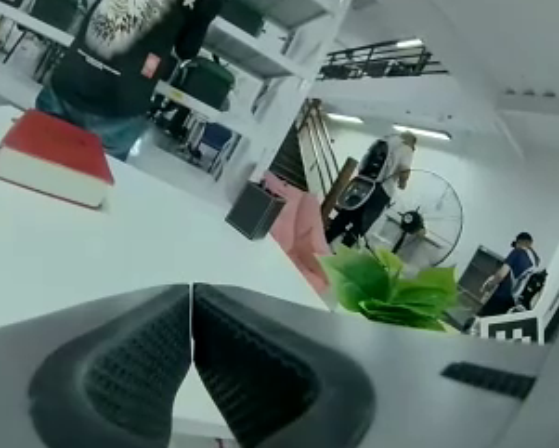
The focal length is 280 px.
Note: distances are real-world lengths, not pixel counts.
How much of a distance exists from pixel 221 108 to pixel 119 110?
787 millimetres

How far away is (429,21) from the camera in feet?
7.221

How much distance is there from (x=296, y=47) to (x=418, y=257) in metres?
3.628

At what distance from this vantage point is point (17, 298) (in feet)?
0.549

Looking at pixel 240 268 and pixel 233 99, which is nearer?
pixel 240 268

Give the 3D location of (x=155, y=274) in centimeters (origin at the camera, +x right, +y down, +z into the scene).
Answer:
(-14.9, 6.8, 33.2)

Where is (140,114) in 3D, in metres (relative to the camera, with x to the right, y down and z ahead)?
(-0.433, -0.339, 0.764)

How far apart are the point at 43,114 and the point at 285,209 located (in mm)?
1773

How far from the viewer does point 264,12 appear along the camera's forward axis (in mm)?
1644

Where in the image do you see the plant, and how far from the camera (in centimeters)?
(394, 285), 32.6 centimeters

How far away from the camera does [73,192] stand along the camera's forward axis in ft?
1.050

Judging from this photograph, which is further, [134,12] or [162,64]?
[162,64]

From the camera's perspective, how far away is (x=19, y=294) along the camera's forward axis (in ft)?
0.560

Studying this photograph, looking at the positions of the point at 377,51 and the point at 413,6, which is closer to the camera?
the point at 413,6

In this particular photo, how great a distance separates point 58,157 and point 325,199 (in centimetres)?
475.2

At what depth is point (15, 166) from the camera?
0.250 metres

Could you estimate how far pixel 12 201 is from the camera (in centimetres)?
23.6

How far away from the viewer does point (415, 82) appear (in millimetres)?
4143
